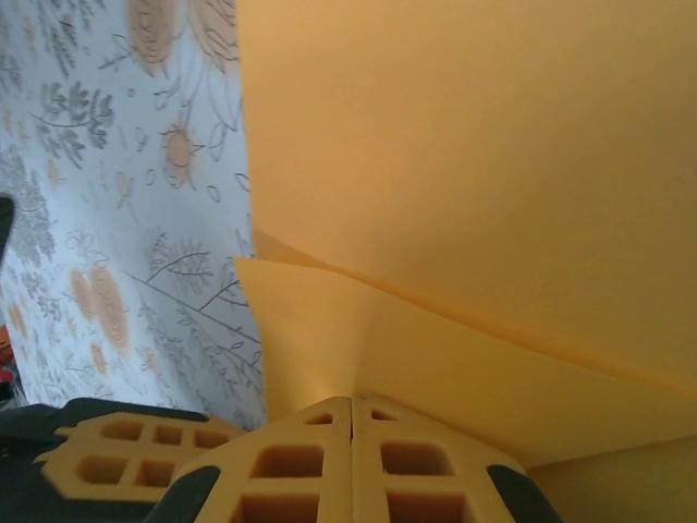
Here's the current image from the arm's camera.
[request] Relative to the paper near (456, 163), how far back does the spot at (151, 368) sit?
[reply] 120mm
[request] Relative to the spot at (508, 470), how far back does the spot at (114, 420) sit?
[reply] 57mm
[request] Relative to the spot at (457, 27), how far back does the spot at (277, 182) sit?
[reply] 36mm
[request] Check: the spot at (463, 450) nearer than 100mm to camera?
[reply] yes
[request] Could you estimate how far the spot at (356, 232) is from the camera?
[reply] 87mm
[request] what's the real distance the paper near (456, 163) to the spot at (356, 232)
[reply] 26mm
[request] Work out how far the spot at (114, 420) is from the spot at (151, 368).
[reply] 72mm
